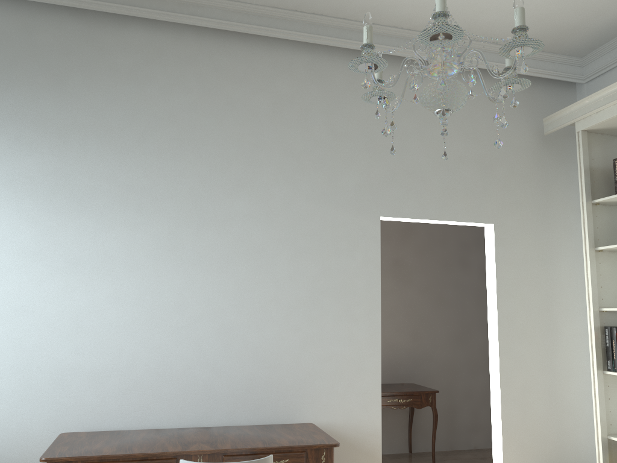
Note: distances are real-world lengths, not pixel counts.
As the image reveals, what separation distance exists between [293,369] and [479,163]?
2037 mm

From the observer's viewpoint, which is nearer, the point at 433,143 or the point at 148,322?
the point at 148,322

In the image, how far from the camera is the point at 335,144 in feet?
12.2

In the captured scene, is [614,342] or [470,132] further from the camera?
[470,132]

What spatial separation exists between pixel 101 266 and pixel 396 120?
7.31 feet

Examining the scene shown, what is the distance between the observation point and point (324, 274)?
140 inches

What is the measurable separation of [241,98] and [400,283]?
273 cm

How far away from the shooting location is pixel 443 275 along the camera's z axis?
5.58m

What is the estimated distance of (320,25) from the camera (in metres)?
3.68

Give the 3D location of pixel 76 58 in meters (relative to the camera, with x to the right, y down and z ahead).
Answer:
(-1.44, -1.08, 3.33)

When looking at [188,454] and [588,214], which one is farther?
[588,214]

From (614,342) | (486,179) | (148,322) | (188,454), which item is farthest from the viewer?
(486,179)

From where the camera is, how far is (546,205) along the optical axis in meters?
4.09

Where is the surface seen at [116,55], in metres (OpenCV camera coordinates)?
(-1.22, -1.12, 3.40)

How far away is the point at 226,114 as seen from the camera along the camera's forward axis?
3.53 metres

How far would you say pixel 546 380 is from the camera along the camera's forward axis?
3877 millimetres

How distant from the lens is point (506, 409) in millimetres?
3759

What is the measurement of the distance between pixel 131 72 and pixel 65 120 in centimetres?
51

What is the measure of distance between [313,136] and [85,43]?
156 cm

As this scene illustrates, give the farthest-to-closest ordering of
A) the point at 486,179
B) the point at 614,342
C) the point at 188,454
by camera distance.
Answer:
the point at 486,179
the point at 614,342
the point at 188,454

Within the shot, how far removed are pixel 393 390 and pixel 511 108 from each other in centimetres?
259

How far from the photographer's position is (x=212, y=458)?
8.61 ft

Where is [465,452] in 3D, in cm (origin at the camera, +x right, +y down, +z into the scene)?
(155, 218, 526)
